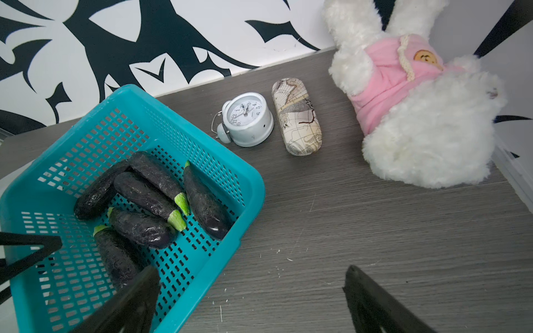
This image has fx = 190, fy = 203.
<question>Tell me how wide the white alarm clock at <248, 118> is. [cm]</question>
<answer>roughly 9.7 centimeters</answer>
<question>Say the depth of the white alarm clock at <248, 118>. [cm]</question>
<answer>It's roughly 32.5 centimeters from the lens.</answer>
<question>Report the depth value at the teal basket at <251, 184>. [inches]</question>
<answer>It's roughly 7.9 inches from the lens.</answer>
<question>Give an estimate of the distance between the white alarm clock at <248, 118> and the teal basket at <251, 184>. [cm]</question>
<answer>I get 15.8 centimeters.</answer>
